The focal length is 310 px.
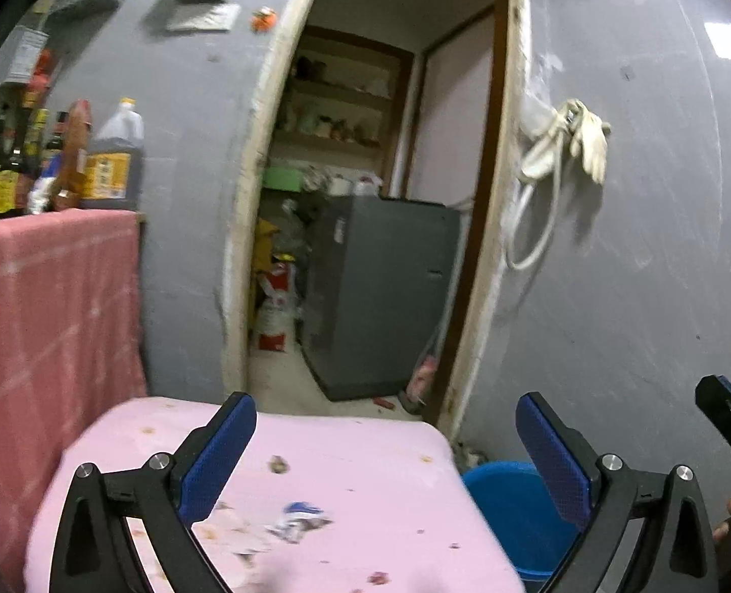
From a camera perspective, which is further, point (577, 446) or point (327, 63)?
point (327, 63)

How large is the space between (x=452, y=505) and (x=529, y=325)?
2.485 feet

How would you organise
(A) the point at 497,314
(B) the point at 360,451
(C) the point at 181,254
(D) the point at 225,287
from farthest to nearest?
(A) the point at 497,314, (D) the point at 225,287, (C) the point at 181,254, (B) the point at 360,451

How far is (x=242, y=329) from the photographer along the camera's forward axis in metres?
0.716

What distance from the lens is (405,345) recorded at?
130.0 centimetres

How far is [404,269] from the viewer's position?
3.940 ft

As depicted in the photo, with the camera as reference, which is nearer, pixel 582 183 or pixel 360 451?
pixel 360 451

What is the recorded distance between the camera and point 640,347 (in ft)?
1.650

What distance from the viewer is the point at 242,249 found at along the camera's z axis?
25.75 inches

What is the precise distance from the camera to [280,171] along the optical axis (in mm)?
1649

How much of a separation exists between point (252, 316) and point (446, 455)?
4.640 ft

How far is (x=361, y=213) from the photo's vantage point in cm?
107.1

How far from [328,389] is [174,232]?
0.893 m

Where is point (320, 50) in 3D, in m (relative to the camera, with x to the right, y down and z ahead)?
(-0.340, -1.697, 1.619)

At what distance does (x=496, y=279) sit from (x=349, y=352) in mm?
628

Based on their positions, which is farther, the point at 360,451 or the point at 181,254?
the point at 181,254

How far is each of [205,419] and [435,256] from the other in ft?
3.545

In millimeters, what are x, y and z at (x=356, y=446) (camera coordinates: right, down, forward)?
(-12, 179, 340)

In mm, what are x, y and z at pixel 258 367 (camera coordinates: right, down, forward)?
(-531, 347, 1439)

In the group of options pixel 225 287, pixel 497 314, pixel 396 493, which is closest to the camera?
pixel 396 493

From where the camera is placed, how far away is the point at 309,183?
1738mm

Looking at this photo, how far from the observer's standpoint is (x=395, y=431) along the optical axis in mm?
378

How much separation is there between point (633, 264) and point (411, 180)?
1452mm
